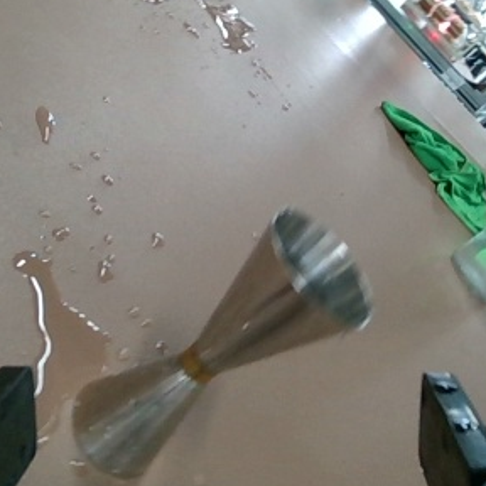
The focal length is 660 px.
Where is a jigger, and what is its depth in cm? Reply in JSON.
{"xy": [301, 292], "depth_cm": 20.4}
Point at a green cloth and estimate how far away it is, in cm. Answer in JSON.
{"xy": [461, 183], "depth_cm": 99.2}
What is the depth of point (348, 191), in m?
0.660
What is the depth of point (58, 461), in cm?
23.5
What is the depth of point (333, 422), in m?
0.380
